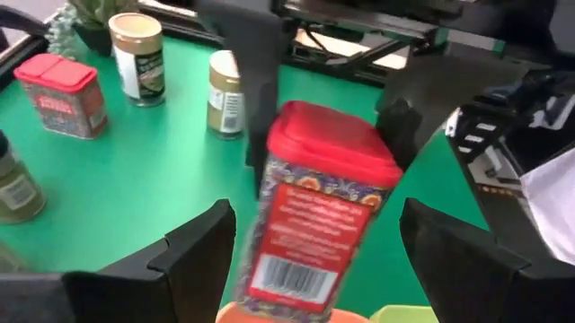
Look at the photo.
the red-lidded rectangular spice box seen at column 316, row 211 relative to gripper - 1 mm to the left / 5 mm up / 7 mm back
